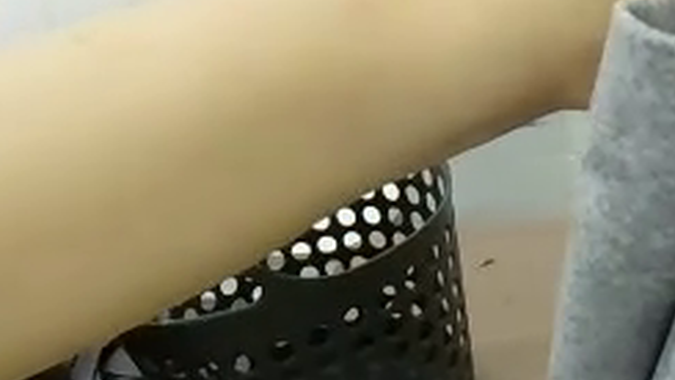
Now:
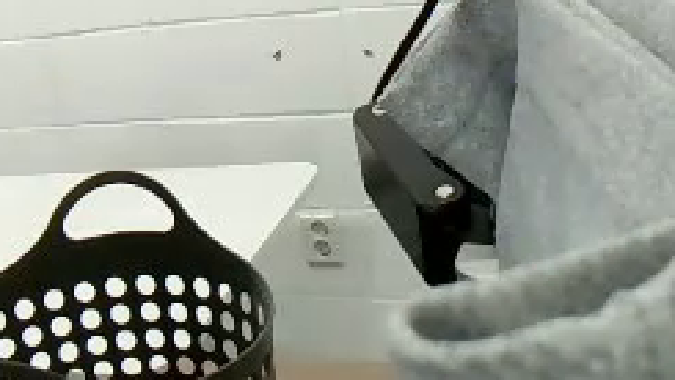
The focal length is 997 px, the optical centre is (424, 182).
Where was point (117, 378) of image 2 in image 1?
[314, 257]
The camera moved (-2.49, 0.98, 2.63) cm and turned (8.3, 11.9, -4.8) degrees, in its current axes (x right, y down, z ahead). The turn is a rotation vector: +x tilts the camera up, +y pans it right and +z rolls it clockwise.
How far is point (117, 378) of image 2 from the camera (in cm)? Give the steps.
Same point in image 1: (314, 257)
Lens distortion: too large to triangulate
Estimated depth ≈ 69.3 cm
